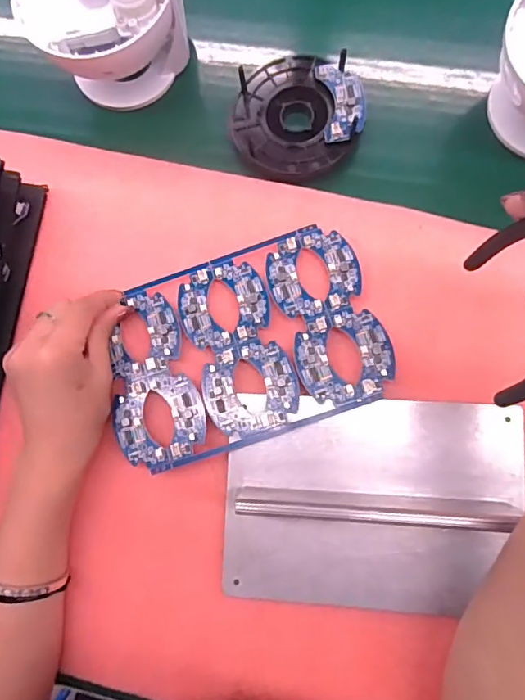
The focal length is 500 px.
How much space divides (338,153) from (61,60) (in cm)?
21.3

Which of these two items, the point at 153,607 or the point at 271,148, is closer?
the point at 153,607

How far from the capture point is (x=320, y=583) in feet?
1.129

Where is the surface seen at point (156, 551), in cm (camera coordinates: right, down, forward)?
(-7.6, 14.4, 35.5)

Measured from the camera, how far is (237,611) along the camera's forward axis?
342 mm

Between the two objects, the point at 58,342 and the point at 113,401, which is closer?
the point at 58,342

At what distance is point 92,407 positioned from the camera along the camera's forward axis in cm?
34.0

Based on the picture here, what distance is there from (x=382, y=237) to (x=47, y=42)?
0.283m

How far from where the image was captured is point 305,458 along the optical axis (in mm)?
355

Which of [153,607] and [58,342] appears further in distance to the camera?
[153,607]

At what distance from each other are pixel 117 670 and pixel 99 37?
18.01 inches

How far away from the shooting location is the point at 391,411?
0.358m

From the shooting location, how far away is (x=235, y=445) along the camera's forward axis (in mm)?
358

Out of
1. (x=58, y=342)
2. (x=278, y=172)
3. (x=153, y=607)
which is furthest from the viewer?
(x=278, y=172)

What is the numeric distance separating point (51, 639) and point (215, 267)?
0.941 feet

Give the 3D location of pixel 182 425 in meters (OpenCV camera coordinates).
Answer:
(-0.058, 0.054, 0.357)

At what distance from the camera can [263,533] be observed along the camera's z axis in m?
0.342

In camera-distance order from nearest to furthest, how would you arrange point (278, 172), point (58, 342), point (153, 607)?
point (58, 342)
point (153, 607)
point (278, 172)

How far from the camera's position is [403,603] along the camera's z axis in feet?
1.130

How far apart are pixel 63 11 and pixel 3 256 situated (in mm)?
186

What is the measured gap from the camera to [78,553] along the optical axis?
1.169ft

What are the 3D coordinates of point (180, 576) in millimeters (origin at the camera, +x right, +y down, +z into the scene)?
(-58, 160, 351)

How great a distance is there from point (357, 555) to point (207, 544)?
0.340 feet
